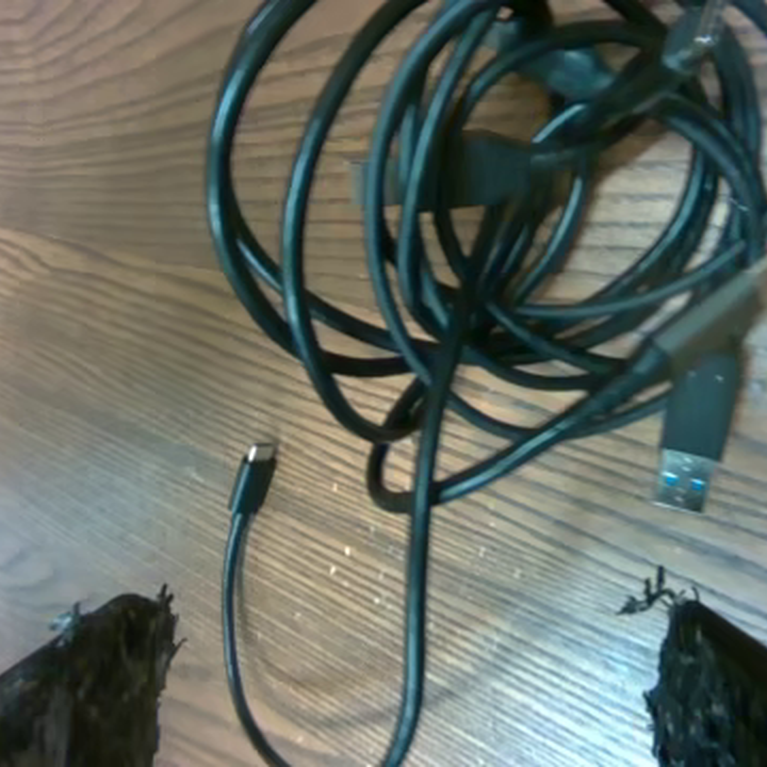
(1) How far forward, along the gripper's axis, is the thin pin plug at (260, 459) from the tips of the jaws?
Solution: 15 cm.
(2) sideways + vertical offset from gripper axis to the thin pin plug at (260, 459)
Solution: 6 cm to the left / 6 cm down.
